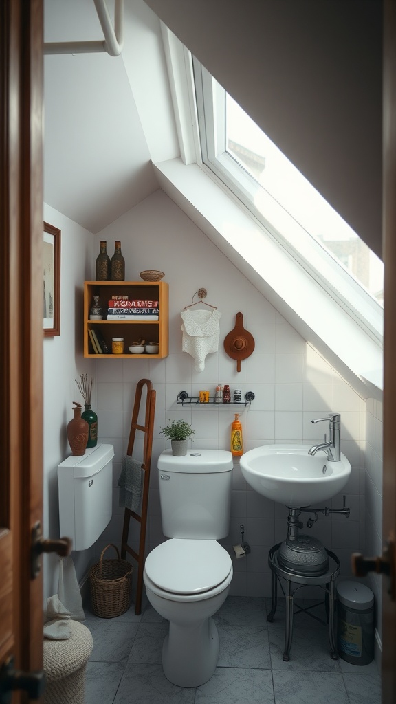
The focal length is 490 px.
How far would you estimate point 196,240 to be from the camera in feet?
9.28

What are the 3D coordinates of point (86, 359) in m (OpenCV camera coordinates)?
(-0.64, 0.05, 2.81)

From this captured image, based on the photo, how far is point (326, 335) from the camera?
2.43 meters

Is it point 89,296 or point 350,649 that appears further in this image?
point 89,296

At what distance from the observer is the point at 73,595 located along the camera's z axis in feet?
7.85

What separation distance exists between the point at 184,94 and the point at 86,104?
0.38 meters

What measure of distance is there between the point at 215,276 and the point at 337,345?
824 millimetres

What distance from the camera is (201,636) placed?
215cm

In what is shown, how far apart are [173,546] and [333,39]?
85.0 inches

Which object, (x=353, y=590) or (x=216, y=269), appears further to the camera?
(x=216, y=269)

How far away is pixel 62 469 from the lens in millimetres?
2324

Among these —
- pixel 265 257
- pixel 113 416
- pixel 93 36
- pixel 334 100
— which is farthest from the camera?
pixel 113 416

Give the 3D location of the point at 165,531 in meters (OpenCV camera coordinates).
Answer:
(-0.17, 0.96, 2.61)

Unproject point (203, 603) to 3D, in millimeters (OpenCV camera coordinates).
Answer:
(21, 1036, 2010)

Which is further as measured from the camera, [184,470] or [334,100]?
[184,470]

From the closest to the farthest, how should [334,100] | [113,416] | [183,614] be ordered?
[334,100] → [183,614] → [113,416]

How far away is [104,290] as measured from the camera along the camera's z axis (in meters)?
2.85

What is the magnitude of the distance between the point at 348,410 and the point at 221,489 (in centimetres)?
85

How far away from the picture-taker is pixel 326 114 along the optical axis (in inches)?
42.7

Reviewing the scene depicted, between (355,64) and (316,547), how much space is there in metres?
2.15

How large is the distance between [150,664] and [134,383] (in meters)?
1.42

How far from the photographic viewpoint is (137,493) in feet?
8.92

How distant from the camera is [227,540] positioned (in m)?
2.86
